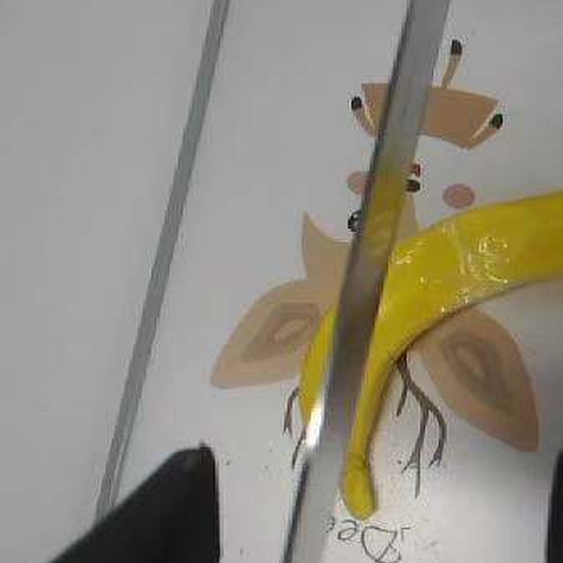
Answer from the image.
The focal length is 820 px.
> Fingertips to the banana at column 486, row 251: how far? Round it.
20 cm
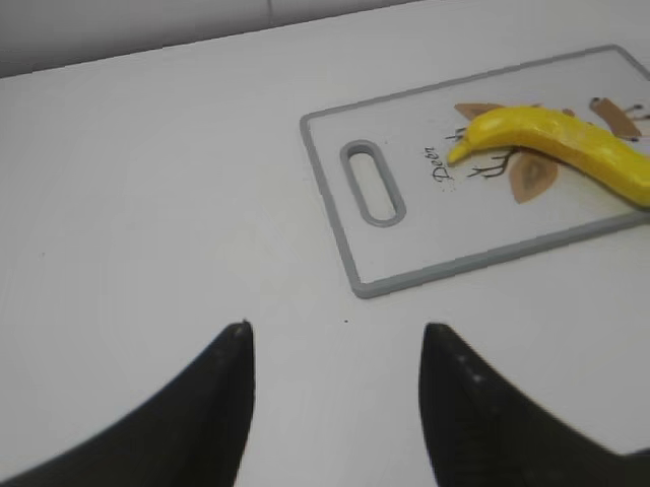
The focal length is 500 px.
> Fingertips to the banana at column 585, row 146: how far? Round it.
39 cm
